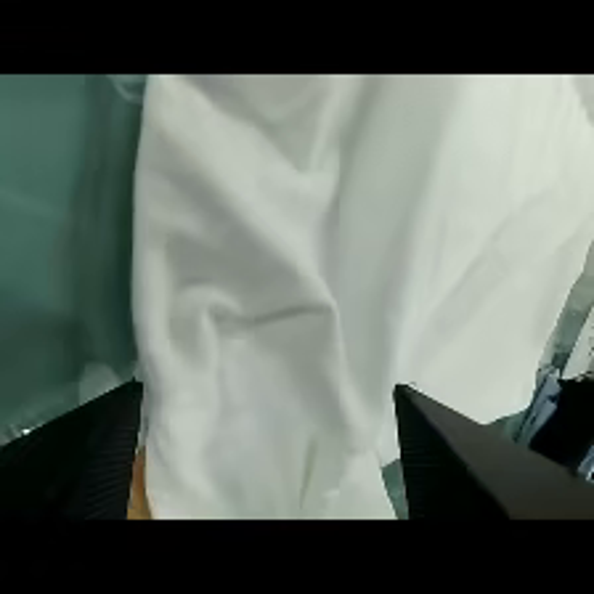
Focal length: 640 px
(1) 100 mm — is the point at (173, 303) closer than that to the camera?
Solution: No
(2) As seen in the photo, which lies farther from the camera: the point at (399, 133) or the point at (261, 128)? Tell me briefly.
Solution: My answer is the point at (399, 133).
(3) Give the depth of the point at (343, 468) relative to the camera. Tell me briefly.
Solution: It's about 334 mm away.
(4) What's the z-distance of the point at (197, 351) from the camera? Tell me briefly.
Solution: 210 mm, roughly.
(5) how far apart the point at (202, 465) and the point at (261, 128)
Tell me briefly.
Solution: Roughly 124 mm in a straight line.
(6) What's the range from the camera to the point at (465, 125)? Tell me briefly.
Solution: I'd estimate 313 mm.
(7) What distance is there between the point at (343, 468) and the point at (399, 133)? Tell me briefly.
Solution: 172 mm
